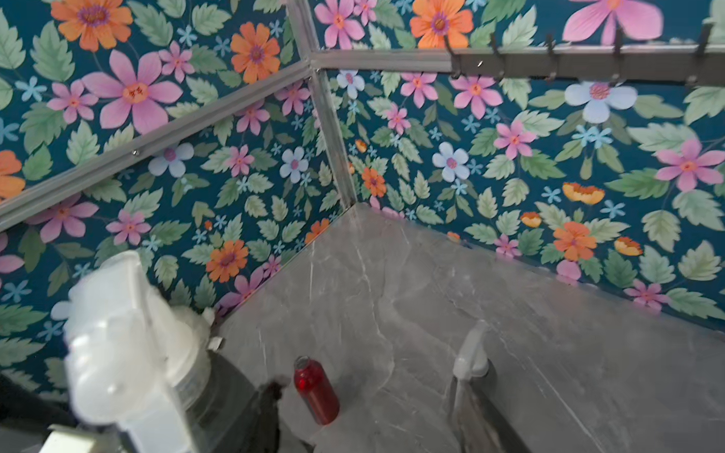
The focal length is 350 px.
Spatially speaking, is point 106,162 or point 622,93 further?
point 106,162

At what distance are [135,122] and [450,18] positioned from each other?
0.57m

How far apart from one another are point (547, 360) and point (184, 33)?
2.713ft

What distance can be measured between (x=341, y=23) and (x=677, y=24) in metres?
0.54

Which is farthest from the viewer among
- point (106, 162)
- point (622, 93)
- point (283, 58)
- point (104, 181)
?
point (283, 58)

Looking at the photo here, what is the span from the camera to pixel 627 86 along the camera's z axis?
0.47 meters

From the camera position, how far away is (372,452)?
53.5cm

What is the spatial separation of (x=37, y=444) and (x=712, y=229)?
2.381 feet

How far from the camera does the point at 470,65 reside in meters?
0.56

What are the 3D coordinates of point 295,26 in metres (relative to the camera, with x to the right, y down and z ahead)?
(-0.152, -0.427, 0.765)

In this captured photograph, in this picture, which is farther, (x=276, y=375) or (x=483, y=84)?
(x=276, y=375)

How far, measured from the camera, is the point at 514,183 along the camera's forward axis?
26.01 inches

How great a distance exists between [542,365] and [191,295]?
704mm

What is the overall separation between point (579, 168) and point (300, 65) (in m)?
0.61

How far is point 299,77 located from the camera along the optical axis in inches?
31.53

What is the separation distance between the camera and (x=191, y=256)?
75.7 centimetres

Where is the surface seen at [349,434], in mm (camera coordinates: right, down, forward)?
(-20, 300, 562)

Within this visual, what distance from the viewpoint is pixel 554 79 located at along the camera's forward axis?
0.48m

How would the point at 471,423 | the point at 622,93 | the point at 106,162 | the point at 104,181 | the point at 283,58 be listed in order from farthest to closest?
the point at 283,58 > the point at 104,181 > the point at 106,162 > the point at 622,93 > the point at 471,423

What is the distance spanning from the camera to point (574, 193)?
59.8cm

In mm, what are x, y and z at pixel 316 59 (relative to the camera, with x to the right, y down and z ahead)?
(-108, -368, 795)

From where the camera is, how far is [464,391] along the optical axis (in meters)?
0.10

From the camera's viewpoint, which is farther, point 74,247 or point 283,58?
point 283,58
